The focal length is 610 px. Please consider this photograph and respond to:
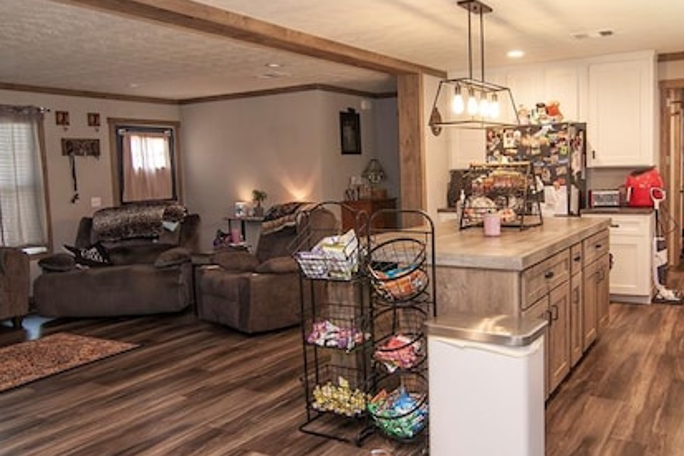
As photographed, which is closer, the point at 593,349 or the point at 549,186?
the point at 593,349

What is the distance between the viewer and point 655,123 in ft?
18.6

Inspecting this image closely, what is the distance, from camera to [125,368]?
4602 mm

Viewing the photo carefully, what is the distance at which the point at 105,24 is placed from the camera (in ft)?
14.7

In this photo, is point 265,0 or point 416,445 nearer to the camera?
point 416,445

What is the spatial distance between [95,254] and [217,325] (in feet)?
6.55

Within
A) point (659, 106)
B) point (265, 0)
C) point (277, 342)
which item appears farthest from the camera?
point (659, 106)

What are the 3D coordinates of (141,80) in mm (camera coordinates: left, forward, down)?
(2219, 7134, -1656)

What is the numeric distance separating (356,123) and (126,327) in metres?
4.14

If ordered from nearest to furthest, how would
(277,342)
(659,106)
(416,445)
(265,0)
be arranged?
(416,445), (265,0), (277,342), (659,106)

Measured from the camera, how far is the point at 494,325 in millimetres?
2512

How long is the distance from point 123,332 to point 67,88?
3.46 meters

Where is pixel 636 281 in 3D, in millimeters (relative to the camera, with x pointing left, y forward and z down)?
(-2689, 5328, 486)

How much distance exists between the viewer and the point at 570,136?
19.2 feet

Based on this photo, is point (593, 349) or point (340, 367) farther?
point (593, 349)

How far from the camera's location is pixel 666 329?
15.0ft

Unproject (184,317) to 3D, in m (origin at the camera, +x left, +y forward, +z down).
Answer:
(1.48, 6.08, 0.85)

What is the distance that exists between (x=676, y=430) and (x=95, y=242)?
6.03 m

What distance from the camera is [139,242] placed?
7103 millimetres

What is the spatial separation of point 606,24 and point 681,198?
11.8ft

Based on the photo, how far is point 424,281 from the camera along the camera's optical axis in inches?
120

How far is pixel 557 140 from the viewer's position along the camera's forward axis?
5903mm

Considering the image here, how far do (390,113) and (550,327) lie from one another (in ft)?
19.5
